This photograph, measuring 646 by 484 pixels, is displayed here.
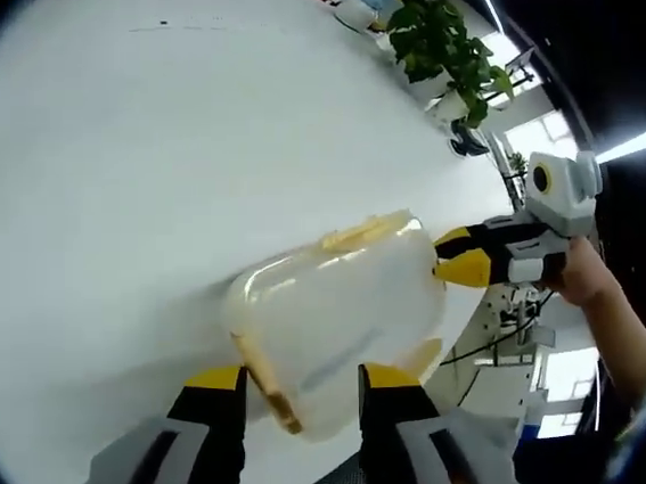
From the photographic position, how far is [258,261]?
179 millimetres

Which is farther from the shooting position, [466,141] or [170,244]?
[466,141]

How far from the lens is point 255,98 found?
0.714 feet

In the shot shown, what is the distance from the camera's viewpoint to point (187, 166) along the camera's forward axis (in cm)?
16.2

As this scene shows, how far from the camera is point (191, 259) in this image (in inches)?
5.92

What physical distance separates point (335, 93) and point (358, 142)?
8.9cm

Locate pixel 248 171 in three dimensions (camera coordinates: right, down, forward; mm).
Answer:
(-62, -61, 193)

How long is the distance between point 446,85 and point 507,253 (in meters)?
0.54

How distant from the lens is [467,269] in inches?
6.07

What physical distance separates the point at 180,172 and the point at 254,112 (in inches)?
4.04

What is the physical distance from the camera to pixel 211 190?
0.559ft

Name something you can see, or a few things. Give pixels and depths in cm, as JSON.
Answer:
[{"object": "white table", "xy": [138, 172], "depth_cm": 13.7}]

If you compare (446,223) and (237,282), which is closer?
(237,282)

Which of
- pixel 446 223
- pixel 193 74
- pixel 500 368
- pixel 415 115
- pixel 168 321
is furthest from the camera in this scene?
pixel 500 368

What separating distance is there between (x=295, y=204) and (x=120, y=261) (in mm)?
152

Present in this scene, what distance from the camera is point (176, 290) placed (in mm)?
138

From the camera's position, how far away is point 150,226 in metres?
0.14

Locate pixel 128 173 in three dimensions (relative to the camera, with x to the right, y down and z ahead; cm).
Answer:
(-14.4, -5.4, 13.2)
